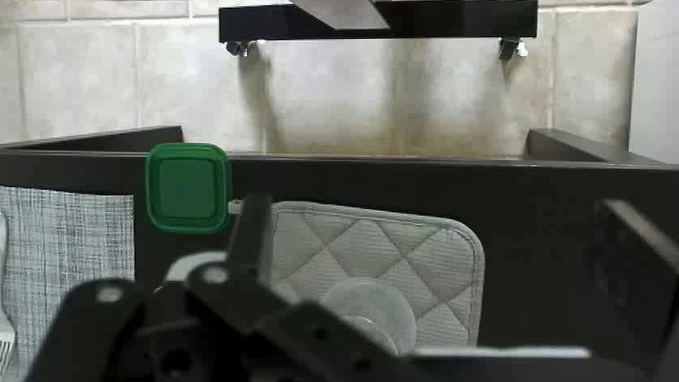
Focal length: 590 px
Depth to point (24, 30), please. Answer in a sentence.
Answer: From the lens, point (24, 30) is about 137.8 cm away.
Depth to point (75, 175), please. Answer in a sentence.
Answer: From the lens, point (75, 175) is about 60.0 cm away.
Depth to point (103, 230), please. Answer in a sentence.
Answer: From the lens, point (103, 230) is about 60.4 cm away.
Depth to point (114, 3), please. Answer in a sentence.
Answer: From the lens, point (114, 3) is about 132.6 cm away.
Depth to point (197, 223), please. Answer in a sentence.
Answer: From the lens, point (197, 223) is about 58.6 cm away.
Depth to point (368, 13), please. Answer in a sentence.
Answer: From the lens, point (368, 13) is about 87.3 cm away.
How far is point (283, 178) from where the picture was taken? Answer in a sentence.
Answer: In camera coordinates, point (283, 178) has a depth of 56.7 cm.
